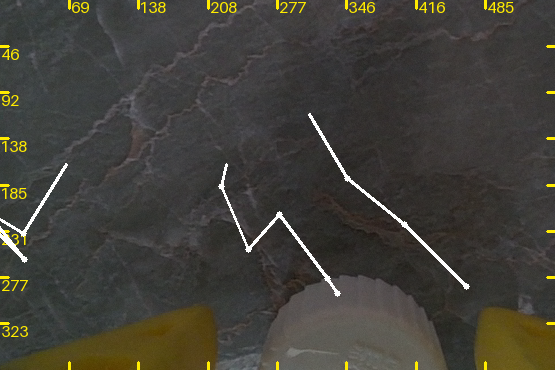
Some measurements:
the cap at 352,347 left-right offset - Right by 1 millimeter.
